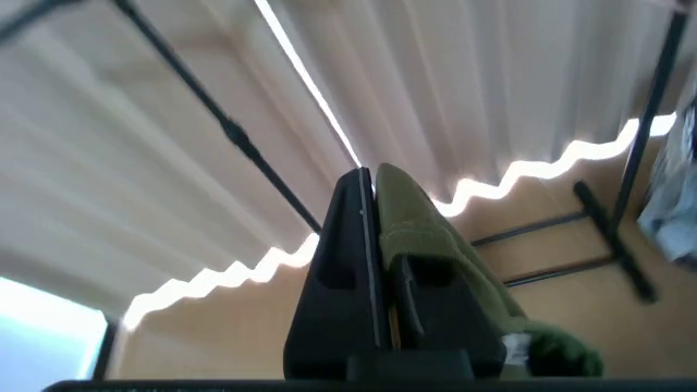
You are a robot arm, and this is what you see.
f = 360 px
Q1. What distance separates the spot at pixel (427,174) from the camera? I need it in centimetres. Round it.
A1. 110 cm

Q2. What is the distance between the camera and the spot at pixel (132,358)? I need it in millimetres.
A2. 1476 mm

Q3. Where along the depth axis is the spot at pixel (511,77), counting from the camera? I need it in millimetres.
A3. 877 mm

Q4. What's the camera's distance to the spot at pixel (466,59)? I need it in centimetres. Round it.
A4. 81 cm

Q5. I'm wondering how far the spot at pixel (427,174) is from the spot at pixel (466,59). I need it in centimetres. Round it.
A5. 38 cm

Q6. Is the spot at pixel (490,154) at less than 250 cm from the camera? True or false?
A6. true

